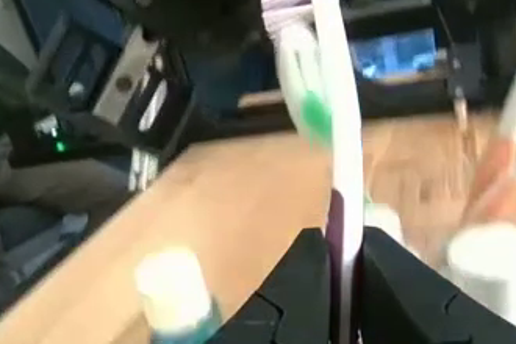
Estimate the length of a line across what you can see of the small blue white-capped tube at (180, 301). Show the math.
True span ≈ 2.2 cm
Opposite edges: (144, 309), (210, 295)
Apparent span = √((210 − 144)² + (309 − 295)²) = 67 px
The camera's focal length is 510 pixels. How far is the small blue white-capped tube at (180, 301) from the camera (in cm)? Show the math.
Distance = focal length × true span ÷ apparent span = 510 × 2.2 ÷ 67 = 16.7 cm
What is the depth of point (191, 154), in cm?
56.1
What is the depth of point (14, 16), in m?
2.253
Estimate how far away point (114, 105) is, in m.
0.183
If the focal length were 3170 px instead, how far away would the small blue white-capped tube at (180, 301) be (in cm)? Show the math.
Distance = focal length × true span ÷ apparent span = 3170 × 2.2 ÷ 67 = 104.1 cm
